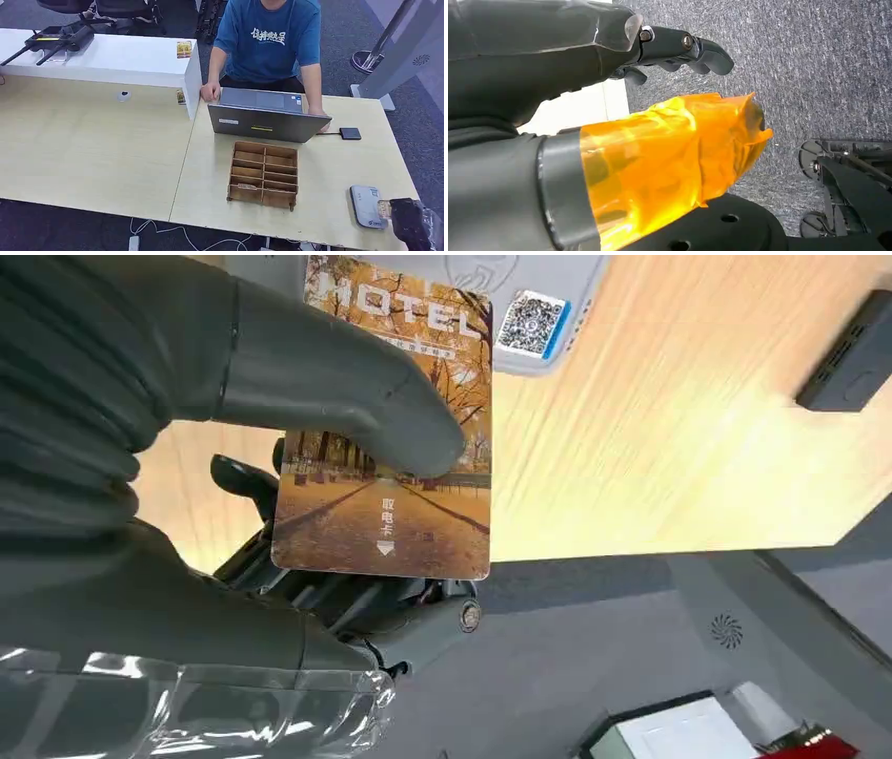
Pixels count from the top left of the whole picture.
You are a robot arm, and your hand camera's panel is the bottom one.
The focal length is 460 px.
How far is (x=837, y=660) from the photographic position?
41.52 inches

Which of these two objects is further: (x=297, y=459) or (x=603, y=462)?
(x=603, y=462)

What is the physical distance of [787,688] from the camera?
3.583 ft

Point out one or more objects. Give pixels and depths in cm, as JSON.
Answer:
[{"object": "card", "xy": [390, 486], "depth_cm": 11.6}]

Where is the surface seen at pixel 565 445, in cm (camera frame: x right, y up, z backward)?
(6.2, 3.4, -23.7)

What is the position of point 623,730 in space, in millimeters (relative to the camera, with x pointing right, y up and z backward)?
(1152, -1428, -2935)

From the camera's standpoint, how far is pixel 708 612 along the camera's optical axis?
1.279 metres

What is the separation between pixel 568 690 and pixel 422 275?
8.655ft

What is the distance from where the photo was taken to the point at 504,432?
0.214 metres

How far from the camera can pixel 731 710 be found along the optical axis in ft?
10.443

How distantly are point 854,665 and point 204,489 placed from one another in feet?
4.597

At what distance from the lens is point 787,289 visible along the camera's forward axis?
0.725 feet

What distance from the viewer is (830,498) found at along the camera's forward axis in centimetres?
38.8

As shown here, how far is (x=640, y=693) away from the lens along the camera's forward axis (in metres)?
2.854

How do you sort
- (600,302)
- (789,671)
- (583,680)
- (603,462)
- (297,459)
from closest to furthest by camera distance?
1. (297,459)
2. (600,302)
3. (603,462)
4. (789,671)
5. (583,680)

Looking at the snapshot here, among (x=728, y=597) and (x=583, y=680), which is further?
(x=583, y=680)

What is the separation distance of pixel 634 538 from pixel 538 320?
214mm

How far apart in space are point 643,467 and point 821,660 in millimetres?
1144
